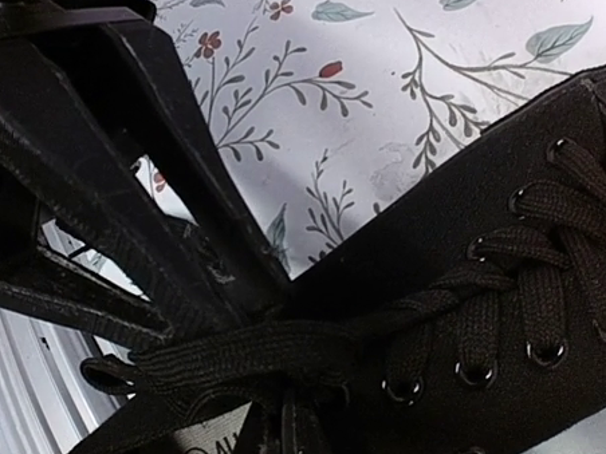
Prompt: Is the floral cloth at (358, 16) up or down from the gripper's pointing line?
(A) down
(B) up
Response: B

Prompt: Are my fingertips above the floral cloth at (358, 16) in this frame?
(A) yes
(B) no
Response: B

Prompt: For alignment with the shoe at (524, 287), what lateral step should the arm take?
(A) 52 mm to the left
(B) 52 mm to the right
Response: B

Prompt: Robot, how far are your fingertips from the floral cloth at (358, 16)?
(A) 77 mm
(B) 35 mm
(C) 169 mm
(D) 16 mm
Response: C

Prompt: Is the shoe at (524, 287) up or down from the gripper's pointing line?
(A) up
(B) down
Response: A

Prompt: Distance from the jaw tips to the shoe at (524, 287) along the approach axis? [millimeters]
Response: 6 mm

